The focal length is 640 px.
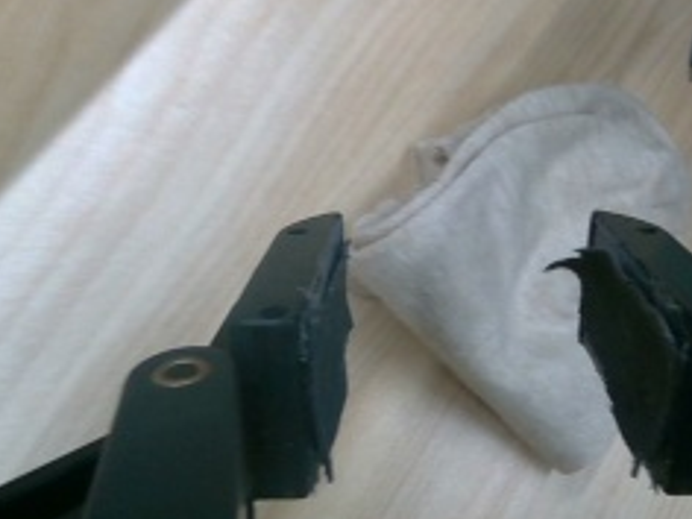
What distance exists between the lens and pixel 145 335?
0.17 m

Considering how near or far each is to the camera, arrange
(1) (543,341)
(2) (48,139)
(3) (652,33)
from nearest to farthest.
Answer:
(1) (543,341), (2) (48,139), (3) (652,33)

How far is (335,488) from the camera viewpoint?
0.17m

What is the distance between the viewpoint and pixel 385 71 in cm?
20.0

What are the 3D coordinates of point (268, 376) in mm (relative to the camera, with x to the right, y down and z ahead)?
(-10, 15, 82)

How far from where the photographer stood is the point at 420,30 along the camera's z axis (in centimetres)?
20.6

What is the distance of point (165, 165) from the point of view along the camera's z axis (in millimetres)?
184

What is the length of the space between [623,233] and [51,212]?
145 millimetres

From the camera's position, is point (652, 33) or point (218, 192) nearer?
point (218, 192)

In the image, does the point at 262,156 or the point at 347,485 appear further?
the point at 262,156

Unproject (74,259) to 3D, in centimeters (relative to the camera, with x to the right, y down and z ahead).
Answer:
(-6.9, 0.0, 17.4)

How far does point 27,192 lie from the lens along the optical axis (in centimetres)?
17.8

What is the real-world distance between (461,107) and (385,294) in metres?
0.08

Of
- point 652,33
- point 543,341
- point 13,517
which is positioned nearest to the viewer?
point 13,517

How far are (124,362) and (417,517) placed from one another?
0.281 feet

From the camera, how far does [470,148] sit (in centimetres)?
15.6

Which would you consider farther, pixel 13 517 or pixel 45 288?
pixel 45 288

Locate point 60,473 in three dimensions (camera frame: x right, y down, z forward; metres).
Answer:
(-0.031, 0.024, 0.074)

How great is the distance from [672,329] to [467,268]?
0.08 m

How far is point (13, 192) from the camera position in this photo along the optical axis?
0.18 m

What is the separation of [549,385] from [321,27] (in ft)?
0.42

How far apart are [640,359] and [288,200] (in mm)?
120

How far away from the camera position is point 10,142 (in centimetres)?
18.1
